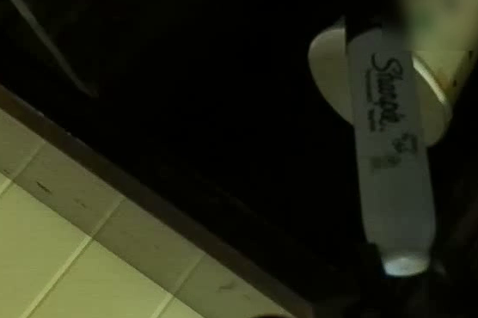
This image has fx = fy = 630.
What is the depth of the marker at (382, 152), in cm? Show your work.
True size ≈ 1.9 cm
Endpoints: (356, 155), (427, 147)
Size in the image = √((427 - 356)² + (155 - 147)²) = 71 px
Distance from the camera = focal length × true size / size in the image = 630 × 1.9 / 71 = 16.9 cm
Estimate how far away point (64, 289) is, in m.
0.463
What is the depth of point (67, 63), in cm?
23.5
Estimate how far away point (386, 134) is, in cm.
17.5
